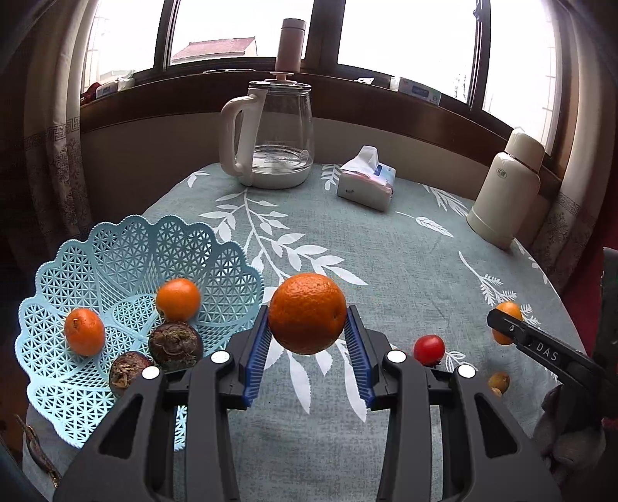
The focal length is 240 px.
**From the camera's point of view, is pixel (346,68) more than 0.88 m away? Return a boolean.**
False

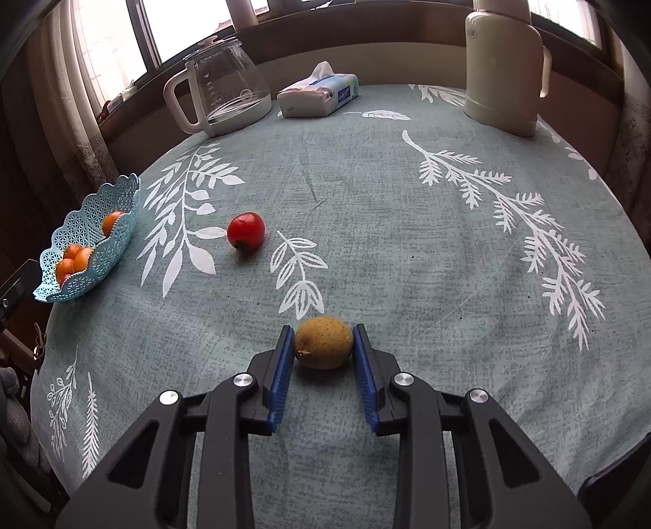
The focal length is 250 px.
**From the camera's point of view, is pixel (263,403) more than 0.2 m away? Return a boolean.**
False

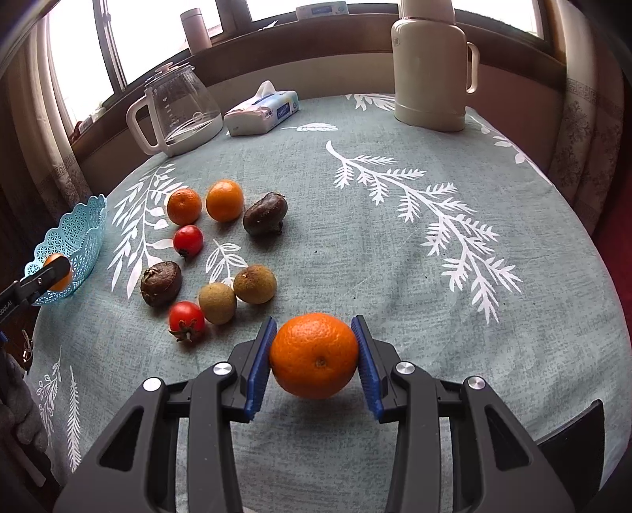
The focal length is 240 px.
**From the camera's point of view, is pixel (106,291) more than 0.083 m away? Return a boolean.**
True

